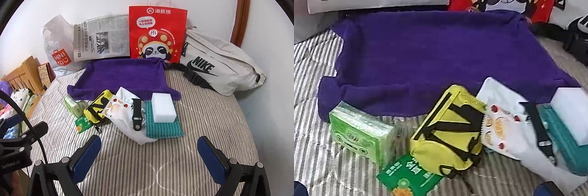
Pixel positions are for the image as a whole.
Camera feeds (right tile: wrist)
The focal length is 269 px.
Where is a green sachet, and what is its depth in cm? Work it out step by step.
Pixel: (410, 181)
Edges: (393, 195), (419, 165)
Size in pixels = √((419 − 393)² + (195 − 165)²) = 40 px
True size ≈ 4.4 cm
Depth = focal length × true size ÷ size in pixels = 269 × 4.4 ÷ 40 = 29.6 cm
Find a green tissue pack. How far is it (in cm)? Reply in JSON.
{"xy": [363, 131], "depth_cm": 26.9}
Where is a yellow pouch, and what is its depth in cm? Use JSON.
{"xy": [450, 131], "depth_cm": 29.7}
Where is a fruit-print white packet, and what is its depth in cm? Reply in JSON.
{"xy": [507, 129], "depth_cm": 28.6}
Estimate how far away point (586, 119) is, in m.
0.288
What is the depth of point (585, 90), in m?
0.412
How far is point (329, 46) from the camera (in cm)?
45.8
